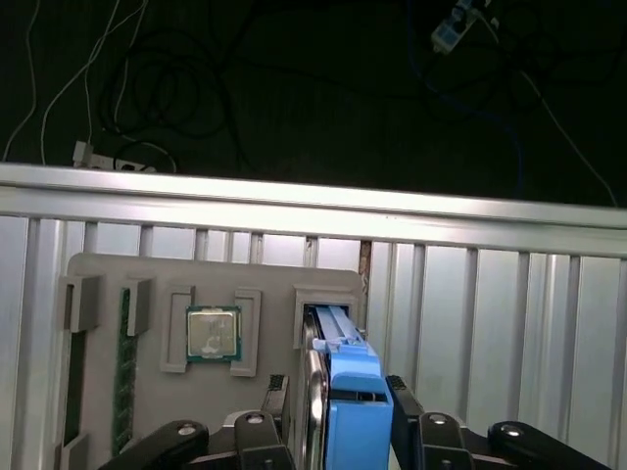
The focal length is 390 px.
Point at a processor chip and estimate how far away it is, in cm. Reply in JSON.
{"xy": [213, 334], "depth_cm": 26.0}
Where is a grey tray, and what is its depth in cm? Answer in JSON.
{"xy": [128, 279], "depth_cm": 25.0}
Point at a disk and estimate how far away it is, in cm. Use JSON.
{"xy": [352, 367], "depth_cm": 12.8}
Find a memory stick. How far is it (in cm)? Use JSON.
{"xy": [123, 363], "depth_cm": 25.2}
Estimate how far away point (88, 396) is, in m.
0.268
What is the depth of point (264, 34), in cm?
111.4
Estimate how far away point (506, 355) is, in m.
0.289
